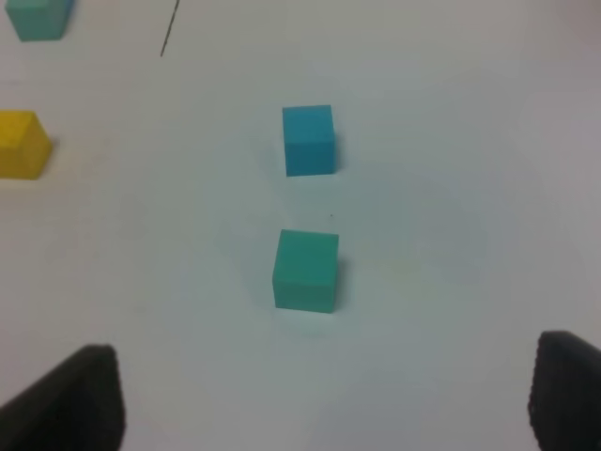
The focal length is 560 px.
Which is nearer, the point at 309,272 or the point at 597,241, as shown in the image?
the point at 309,272

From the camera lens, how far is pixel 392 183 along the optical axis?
0.46 meters

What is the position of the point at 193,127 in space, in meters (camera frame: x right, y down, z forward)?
(-0.094, -0.091, 0.508)

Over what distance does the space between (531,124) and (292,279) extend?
276 mm

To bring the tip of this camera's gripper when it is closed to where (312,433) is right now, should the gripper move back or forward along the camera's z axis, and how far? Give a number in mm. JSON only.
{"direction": "forward", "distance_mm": 217}

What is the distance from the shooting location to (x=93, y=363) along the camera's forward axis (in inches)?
4.18

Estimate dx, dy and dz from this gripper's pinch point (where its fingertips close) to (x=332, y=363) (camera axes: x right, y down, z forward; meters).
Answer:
(0.017, 0.055, 0.244)

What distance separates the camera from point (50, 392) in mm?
95

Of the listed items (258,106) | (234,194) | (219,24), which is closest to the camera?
(234,194)

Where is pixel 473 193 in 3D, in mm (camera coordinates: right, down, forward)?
(138, -28, 448)

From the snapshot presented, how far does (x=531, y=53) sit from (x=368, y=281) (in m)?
0.32

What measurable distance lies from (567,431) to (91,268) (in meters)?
0.37

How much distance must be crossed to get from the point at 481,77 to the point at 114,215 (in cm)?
35.5

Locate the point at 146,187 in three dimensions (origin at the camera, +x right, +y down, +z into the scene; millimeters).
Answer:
(-124, -34, 464)

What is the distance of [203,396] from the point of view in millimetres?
353

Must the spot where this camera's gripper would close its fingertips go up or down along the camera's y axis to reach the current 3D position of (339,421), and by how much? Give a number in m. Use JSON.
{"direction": "down", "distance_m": 0.084}

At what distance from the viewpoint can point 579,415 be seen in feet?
0.33

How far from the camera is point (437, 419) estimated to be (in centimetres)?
33.9

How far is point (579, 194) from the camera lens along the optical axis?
1.453 feet

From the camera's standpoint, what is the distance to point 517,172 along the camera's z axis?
1.510 ft

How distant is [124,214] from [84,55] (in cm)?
22.6

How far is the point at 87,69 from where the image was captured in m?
0.56

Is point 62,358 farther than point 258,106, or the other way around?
point 258,106

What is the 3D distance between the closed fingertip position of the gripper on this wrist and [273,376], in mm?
248

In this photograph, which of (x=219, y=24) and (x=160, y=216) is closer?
(x=160, y=216)

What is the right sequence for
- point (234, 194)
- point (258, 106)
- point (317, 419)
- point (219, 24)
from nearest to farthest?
1. point (317, 419)
2. point (234, 194)
3. point (258, 106)
4. point (219, 24)

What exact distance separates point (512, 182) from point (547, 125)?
0.08 metres
